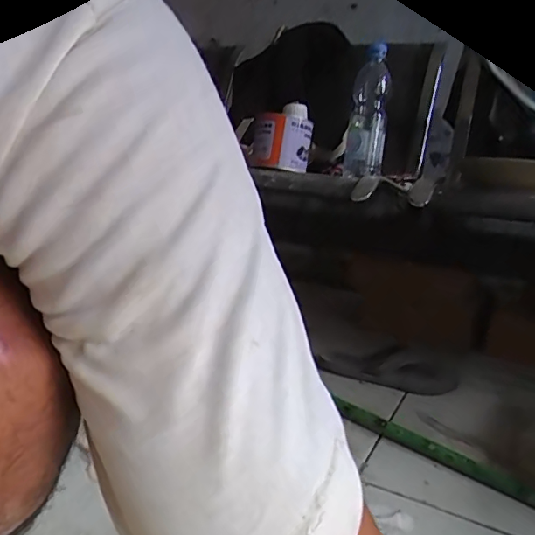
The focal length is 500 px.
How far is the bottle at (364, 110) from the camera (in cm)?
95.2
